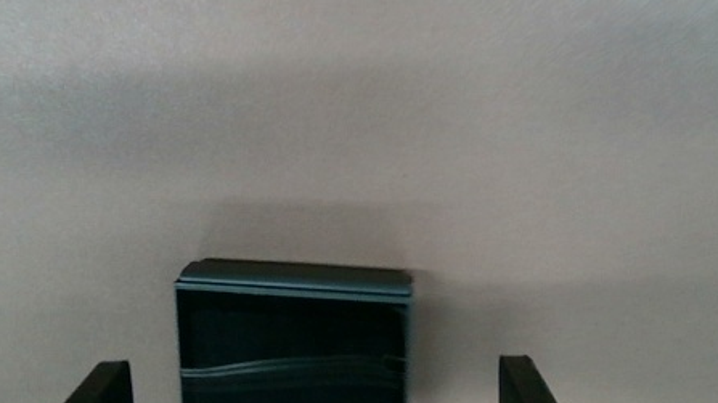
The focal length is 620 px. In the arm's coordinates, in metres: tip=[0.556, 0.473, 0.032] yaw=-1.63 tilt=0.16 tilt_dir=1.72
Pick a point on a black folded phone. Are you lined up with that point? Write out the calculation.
Black folded phone: at (294, 390)
Going straight down, the gripper lands at: (330, 334)
Error right in the image: about -0.012 m
Error up in the image: about -0.020 m
Image right, in the arm's axes = (cos(yaw), sin(yaw)) = (cos(-1.63), sin(-1.63)) = (-0.059, -0.998)
Image up, in the arm's axes = (-sin(yaw), cos(yaw)) = (0.998, -0.059)
Move = error right * image right + error up * image up = -0.012 * (-0.059, -0.998) + (-0.020) * (0.998, -0.059) = (-0.019, 0.013) m
Goal = tip + move = (0.556, 0.473) + (-0.019, 0.013) = (0.537, 0.486) m
Length of the move = sqrt((-0.019)^2 + 0.013^2) = 0.023 m
Lined up (within 0.02 m)? 0.023 >= 0.02, so no
